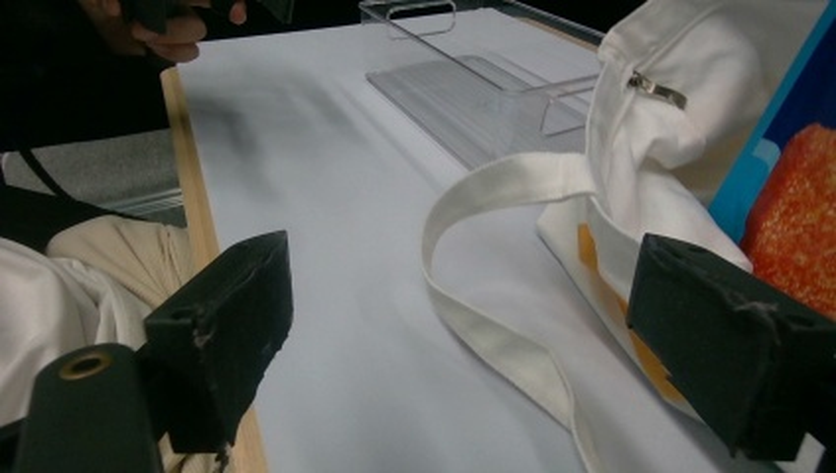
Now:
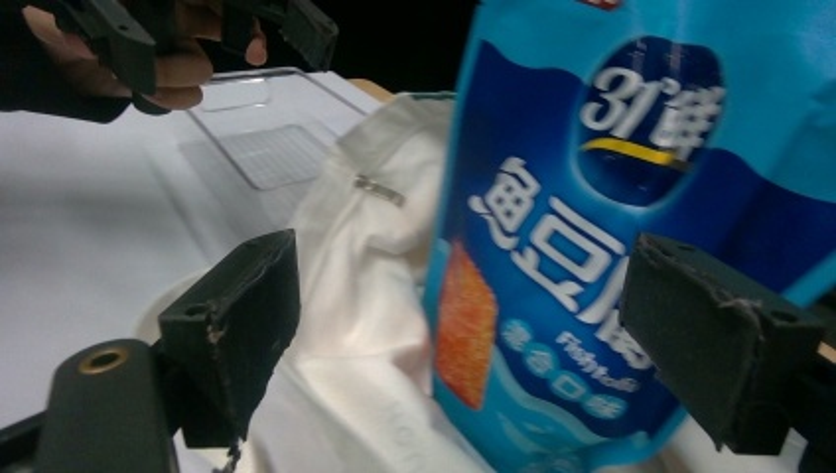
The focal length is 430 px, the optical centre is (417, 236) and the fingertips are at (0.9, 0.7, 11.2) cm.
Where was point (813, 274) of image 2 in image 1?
out of view
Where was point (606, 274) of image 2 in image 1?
out of view
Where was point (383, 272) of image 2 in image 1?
[660, 189]
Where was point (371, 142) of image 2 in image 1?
[654, 29]
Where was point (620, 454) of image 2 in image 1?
out of view
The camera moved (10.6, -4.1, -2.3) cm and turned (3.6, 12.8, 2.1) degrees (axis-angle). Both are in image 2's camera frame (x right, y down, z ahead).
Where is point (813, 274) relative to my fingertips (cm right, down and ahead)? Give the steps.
Same point in image 1: out of view, so can't triangulate
Depth by eye ≈ 13.5 cm
Right of the camera ≈ 12.6 cm
Down from the camera ≈ 1.2 cm
Offset = (right, down, depth) - fingertips = (12.6, 1.2, 13.5) - (0.9, 0.7, 11.2) = (11.7, 0.5, 2.3) cm
Would the fingertips close on that exact spot? no
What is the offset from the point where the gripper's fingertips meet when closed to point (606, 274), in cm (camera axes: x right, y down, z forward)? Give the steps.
Same point in image 1: out of view, so can't triangulate
Depth by eye ≈ 17.3 cm
Right of the camera = (x - centre x) · depth / focal length = (606 - 417) · 17.3 / 430 = 7.6 cm
Down from the camera = (y - centre y) · depth / focal length = (274 - 236) · 17.3 / 430 = 1.5 cm
Offset = (right, down, depth) - fingertips = (7.6, 1.5, 17.3) - (0.9, 0.7, 11.2) = (6.7, 0.8, 6.1) cm
Would the fingertips close on that exact spot? no
